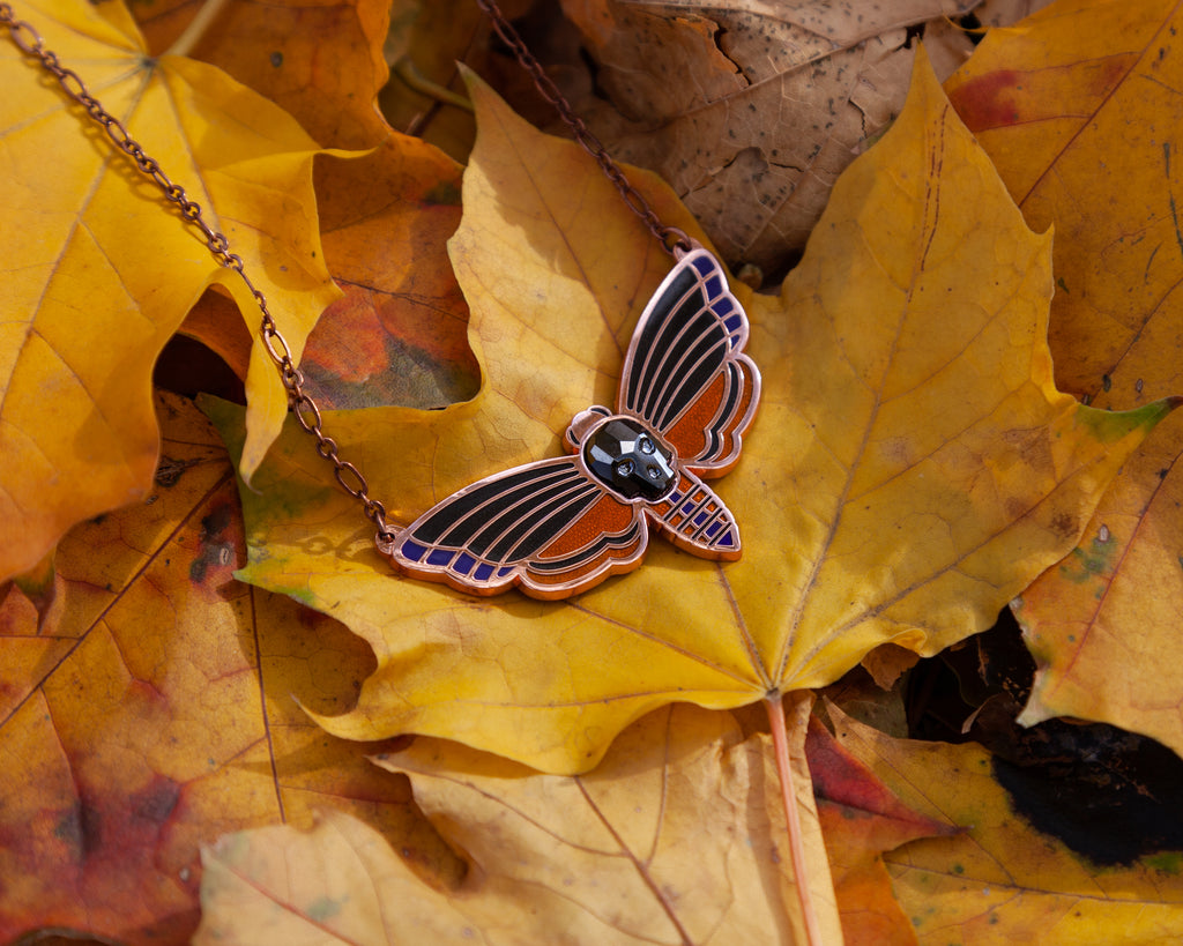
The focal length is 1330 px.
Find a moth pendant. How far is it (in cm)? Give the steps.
Position in the image: (612, 461)
Edges: (471, 593), (744, 344)
Size in pixels = √((744 - 471)² + (593 - 344)²) = 369 px
Actual size ≈ 4.2 cm
Depth = focal length × actual size / size in pixels = 1330 × 4.2 / 369 = 15.1 cm
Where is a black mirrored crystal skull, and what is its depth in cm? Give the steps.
Position in the image: (630, 460)
Edges: (592, 433), (671, 489)
Size in pixels = √((671 - 592)² + (489 - 433)²) = 97 px
Actual size ≈ 1.1 cm
Depth = focal length × actual size / size in pixels = 1330 × 1.1 / 97 = 15.1 cm
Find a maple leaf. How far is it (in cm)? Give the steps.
Position in the image: (815, 494)
Edges: (246, 580), (1162, 402)
Size in pixels = √((1162 - 246)² + (580 - 402)²) = 933 px
Actual size ≈ 10.0 cm
Depth = focal length × actual size / size in pixels = 1330 × 10.0 / 933 = 14.3 cm
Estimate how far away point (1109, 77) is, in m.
0.148
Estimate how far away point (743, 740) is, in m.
0.138
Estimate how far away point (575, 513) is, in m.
0.151
